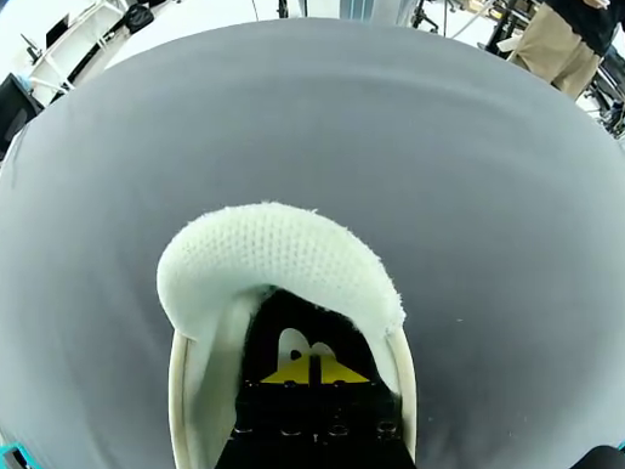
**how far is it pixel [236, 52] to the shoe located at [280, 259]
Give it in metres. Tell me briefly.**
The Euclidean distance from pixel [236, 52] to the shoe located at [280, 259] measures 0.26 m.

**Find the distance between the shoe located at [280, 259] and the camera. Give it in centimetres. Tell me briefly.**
The shoe located at [280, 259] is at a depth of 7 cm.

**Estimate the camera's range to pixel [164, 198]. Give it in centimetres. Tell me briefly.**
The camera sees pixel [164, 198] at a depth of 17 cm.

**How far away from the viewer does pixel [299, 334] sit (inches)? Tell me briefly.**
From where the picture was taken, pixel [299, 334] is about 4 in away.

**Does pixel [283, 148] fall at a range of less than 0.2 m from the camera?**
yep

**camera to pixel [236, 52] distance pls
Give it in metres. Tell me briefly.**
Looking through the camera, pixel [236, 52] is about 0.22 m away.

